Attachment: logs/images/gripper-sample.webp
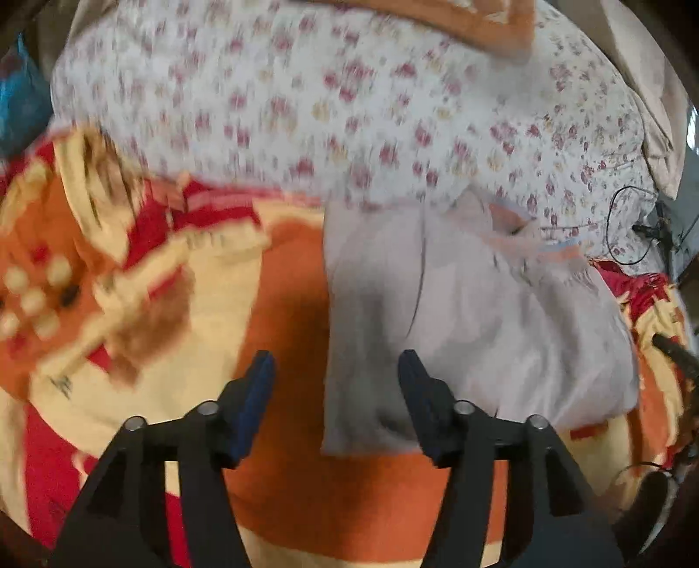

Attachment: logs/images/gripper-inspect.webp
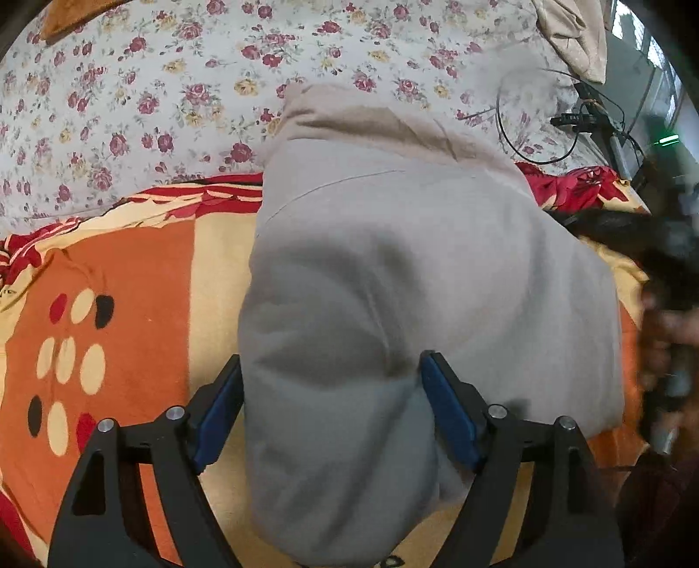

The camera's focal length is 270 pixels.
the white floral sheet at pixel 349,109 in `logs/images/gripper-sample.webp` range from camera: 30.2 cm
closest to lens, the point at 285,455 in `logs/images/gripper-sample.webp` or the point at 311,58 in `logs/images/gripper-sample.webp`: The point at 285,455 in `logs/images/gripper-sample.webp`
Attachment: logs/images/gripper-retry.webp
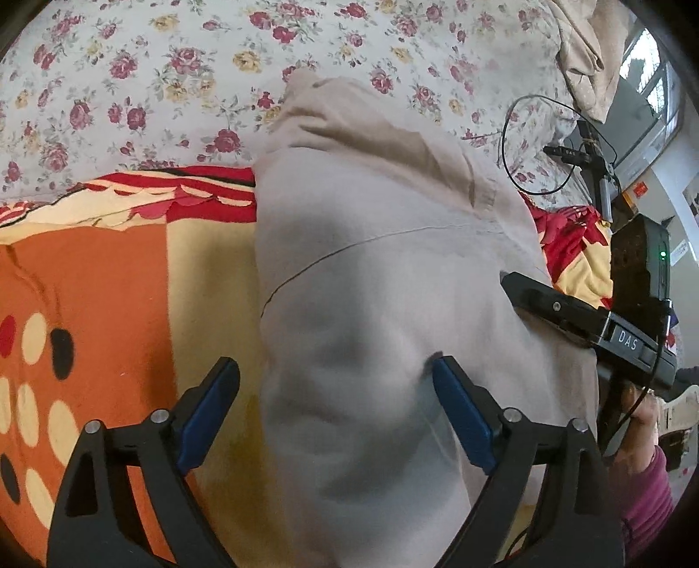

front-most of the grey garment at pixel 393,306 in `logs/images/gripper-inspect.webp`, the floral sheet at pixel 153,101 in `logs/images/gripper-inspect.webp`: The grey garment
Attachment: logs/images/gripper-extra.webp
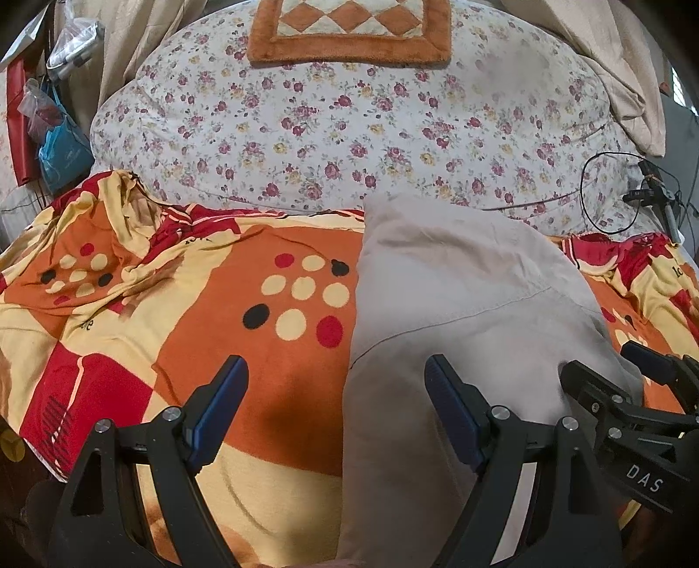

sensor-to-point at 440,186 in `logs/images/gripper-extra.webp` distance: 41.9 cm
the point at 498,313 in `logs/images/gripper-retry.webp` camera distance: 12.1 cm
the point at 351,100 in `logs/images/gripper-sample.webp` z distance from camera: 29.9 cm
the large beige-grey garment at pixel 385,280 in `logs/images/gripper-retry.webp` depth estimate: 10.7 cm
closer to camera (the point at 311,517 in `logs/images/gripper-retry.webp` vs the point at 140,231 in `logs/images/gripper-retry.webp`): The point at 311,517 in `logs/images/gripper-retry.webp`
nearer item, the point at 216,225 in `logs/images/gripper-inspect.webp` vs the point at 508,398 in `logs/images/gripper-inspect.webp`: The point at 508,398 in `logs/images/gripper-inspect.webp`
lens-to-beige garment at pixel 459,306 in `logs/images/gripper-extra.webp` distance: 17.1 cm
